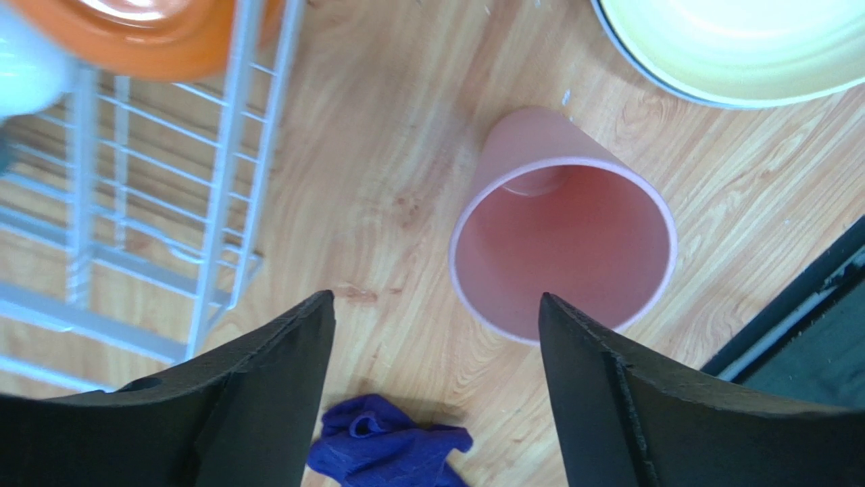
Going by the photo, to move the pink tumbler to where the orange bowl @ (160, 41) is, would you go right or left?
=> left
To drag the pink tumbler across to the orange bowl @ (160, 41), does it go up or down in the image?
=> up
Quick one: is the pink tumbler closer to the lens than the orange bowl @ (160, 41), or farther?
=> farther
